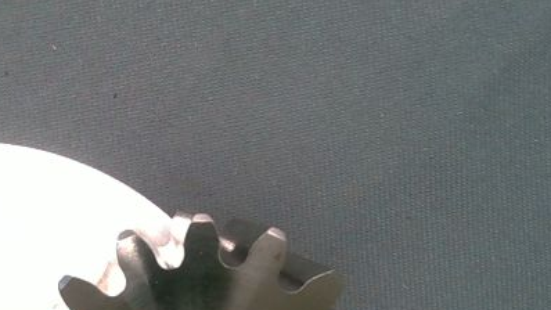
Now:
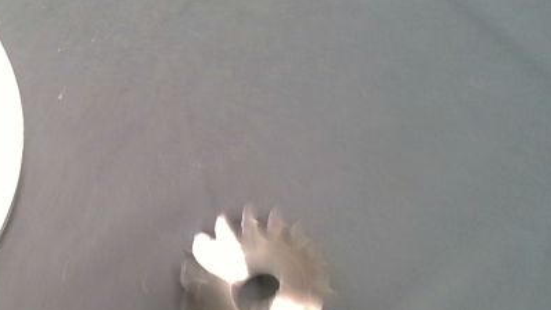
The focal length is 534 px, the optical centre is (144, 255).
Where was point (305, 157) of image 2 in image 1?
out of view
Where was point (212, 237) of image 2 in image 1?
out of view
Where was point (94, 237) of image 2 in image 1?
out of view
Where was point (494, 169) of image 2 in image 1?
out of view
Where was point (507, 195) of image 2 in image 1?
out of view
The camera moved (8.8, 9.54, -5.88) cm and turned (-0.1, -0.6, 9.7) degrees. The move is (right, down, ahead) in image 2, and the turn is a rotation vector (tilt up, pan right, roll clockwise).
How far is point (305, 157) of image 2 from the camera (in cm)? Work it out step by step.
Same point in image 1: out of view, so can't triangulate
Depth ≈ 19.5 cm
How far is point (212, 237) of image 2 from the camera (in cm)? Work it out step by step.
Same point in image 1: out of view, so can't triangulate
Depth ≈ 19.5 cm
